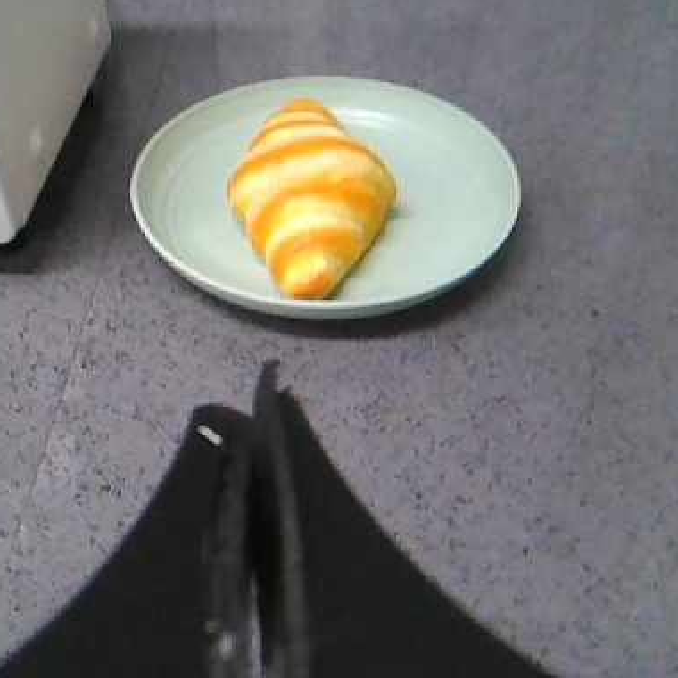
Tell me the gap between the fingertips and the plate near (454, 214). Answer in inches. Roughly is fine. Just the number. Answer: 14
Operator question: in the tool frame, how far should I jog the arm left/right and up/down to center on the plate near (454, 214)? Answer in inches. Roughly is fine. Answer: 4 right, 3 down
